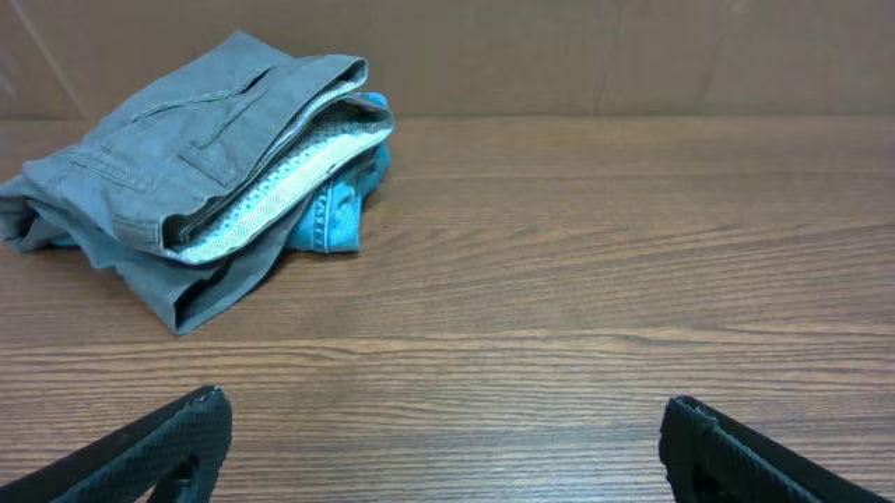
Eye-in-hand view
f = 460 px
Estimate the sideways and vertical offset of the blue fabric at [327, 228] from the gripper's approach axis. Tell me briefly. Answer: The gripper should go 4 inches left and 3 inches down.
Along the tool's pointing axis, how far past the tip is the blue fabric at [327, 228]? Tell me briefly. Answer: Still 10 inches.
